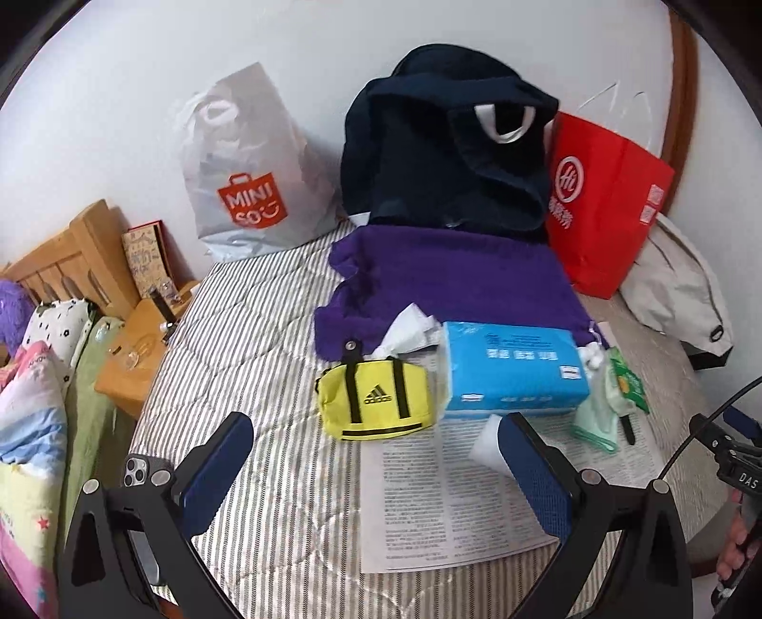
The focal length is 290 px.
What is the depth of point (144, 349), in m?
0.55
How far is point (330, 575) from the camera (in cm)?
18.2
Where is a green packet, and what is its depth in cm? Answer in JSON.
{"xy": [623, 373], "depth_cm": 24.9}
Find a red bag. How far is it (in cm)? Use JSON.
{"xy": [588, 237], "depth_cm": 34.3}
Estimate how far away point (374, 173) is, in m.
0.46
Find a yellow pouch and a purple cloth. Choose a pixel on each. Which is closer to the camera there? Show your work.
Yellow pouch: at (366, 400), depth: about 27.9 cm
Purple cloth: at (456, 276), depth: about 41.9 cm
Comparison: 27.9 < 41.9
Closer to the camera: yellow pouch
